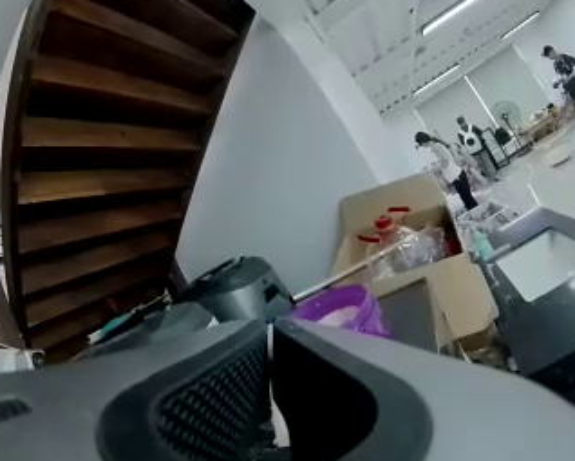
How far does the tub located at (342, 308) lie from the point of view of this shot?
around 0.45 meters

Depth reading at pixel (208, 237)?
around 2.01 meters

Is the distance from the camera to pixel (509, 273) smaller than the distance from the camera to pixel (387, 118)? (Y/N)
Y

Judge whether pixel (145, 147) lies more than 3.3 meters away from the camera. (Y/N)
N

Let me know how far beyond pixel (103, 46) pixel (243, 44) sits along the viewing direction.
around 0.64 meters

